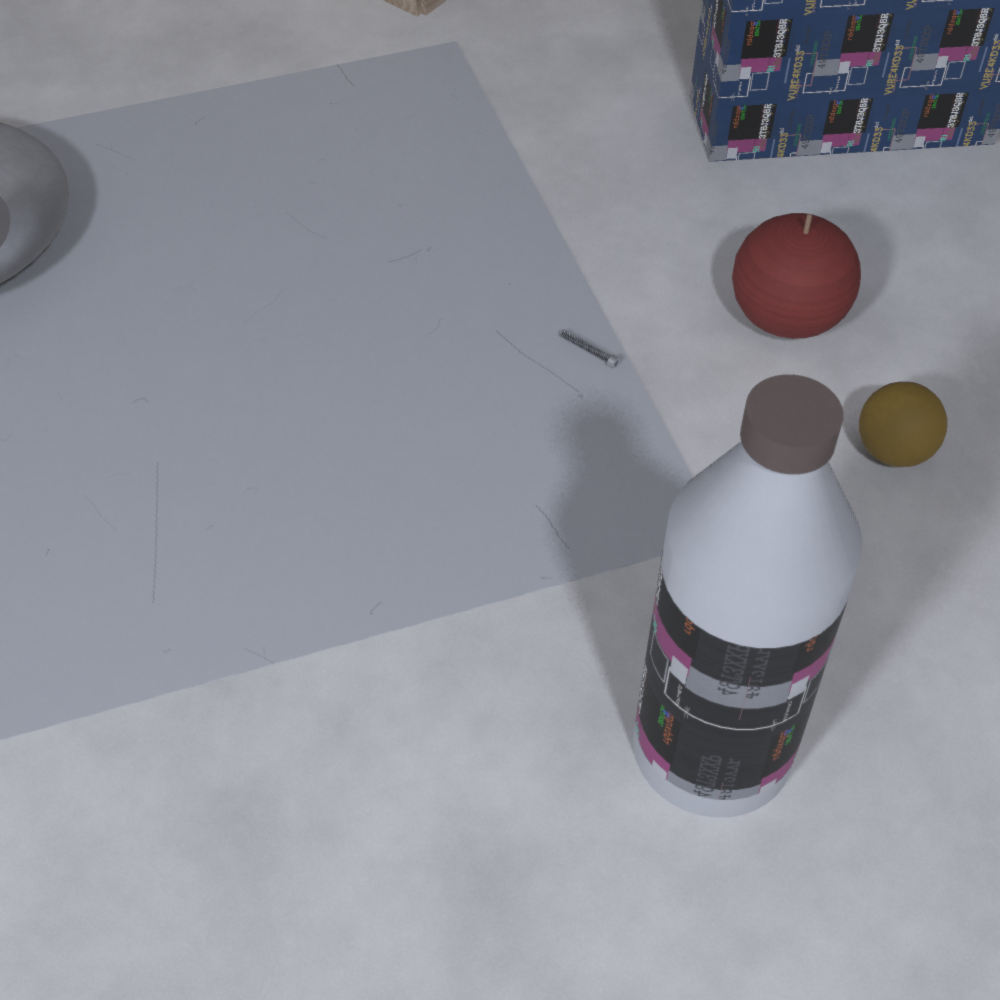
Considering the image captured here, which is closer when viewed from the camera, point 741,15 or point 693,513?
point 693,513

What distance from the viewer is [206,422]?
29.56 inches

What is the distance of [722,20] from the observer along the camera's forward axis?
0.82 metres

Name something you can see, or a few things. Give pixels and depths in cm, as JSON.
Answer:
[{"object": "bottle", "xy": [747, 606], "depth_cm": 51.5}]

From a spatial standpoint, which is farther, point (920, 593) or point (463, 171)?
point (463, 171)

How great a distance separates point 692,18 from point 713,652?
543 mm

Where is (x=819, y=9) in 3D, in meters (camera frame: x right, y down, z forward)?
(0.162, -0.249, 0.804)

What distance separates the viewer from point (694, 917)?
60.1 cm

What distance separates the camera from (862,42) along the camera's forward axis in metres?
0.82

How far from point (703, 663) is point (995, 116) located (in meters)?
0.47

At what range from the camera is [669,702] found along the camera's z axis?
1.911ft

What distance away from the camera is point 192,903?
23.70 inches

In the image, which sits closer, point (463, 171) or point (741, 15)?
point (741, 15)

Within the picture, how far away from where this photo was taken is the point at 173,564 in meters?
0.70

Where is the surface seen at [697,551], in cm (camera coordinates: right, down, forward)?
(6.5, 1.7, 51.9)

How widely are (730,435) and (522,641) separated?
154 millimetres

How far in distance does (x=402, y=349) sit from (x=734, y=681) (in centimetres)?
30.0

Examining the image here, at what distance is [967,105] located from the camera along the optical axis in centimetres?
86.4
